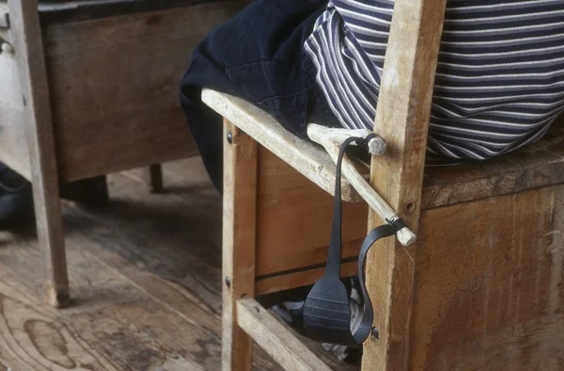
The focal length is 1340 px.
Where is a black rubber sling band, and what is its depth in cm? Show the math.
Pixel: (330, 285)
Edge pixels: (332, 342), (362, 138)
Size in pixels = √((362 − 332)² + (342 − 138)²) = 206 px
True size ≈ 21.1 cm
Depth = focal length × true size / size in pixels = 1340 × 21.1 / 206 = 137.3 cm
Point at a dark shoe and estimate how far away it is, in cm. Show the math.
Pixel: (87, 192)
Edge pixels: (60, 190), (107, 193)
Size in pixels = √((107 − 60)² + (193 − 190)²) = 47 px
True size ≈ 9.1 cm
Depth = focal length × true size / size in pixels = 1340 × 9.1 / 47 = 259.4 cm
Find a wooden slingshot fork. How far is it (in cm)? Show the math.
Pixel: (353, 174)
Edge pixels: (315, 123), (412, 244)
Size in pixels = √((412 − 315)² + (244 − 123)²) = 155 px
True size ≈ 15.8 cm
Depth = focal length × true size / size in pixels = 1340 × 15.8 / 155 = 136.6 cm
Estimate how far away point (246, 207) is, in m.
1.740
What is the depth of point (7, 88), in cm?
206.6
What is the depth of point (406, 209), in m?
1.363
